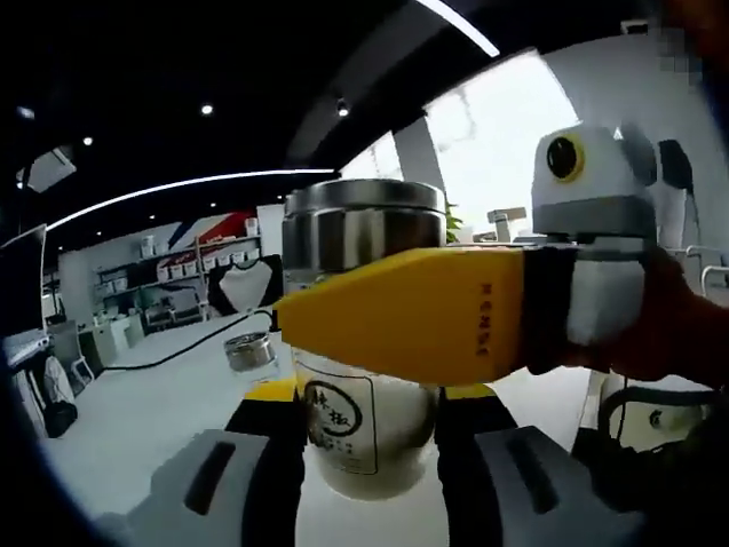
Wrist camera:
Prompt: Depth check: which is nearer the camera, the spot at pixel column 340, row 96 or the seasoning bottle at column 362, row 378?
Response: The seasoning bottle at column 362, row 378

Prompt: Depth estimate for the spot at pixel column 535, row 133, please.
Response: 1.51 m

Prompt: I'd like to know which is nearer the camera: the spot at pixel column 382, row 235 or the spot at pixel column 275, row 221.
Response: The spot at pixel column 382, row 235

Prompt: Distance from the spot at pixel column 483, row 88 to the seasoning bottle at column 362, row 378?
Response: 2.89 m

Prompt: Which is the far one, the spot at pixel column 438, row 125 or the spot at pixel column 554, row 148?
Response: The spot at pixel column 438, row 125

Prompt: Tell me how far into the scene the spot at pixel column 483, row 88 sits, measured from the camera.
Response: 1.75 m

